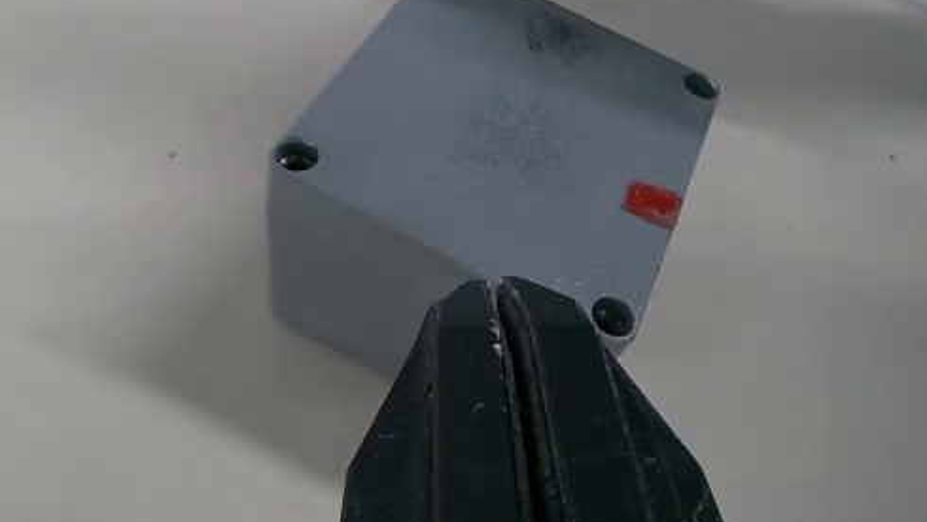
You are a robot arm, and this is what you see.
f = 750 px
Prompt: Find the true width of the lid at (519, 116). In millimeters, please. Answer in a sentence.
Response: The true width of the lid at (519, 116) is 71 millimeters.

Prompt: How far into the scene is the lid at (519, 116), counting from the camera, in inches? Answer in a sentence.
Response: The estimated depth of the lid at (519, 116) from the camera is 5.9 inches.

